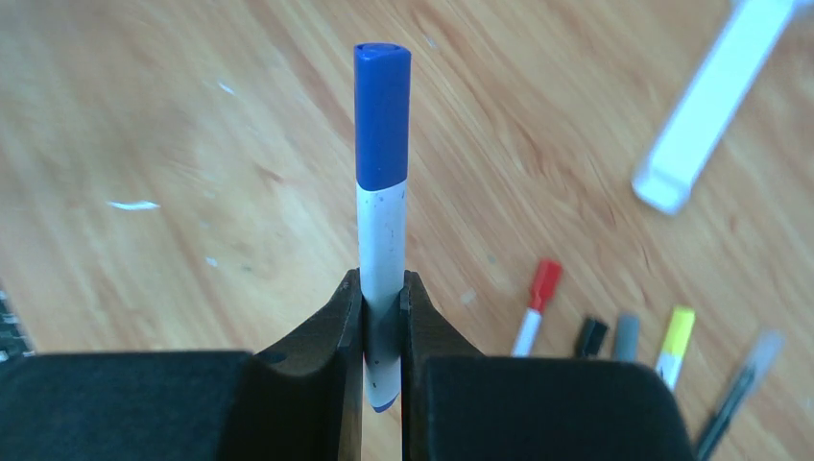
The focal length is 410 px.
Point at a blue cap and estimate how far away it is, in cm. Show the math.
Location: (380, 58)
Edge pixels: (355, 117), (408, 117)
Apparent span = 408 - 355 = 53 px
Actual span ≈ 1.1 cm
Distance = focal length · actual span / apparent span = 410 · 1.1 / 53 = 8.5 cm
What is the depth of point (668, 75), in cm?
28.4
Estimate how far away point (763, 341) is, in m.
0.259
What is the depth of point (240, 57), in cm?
30.1
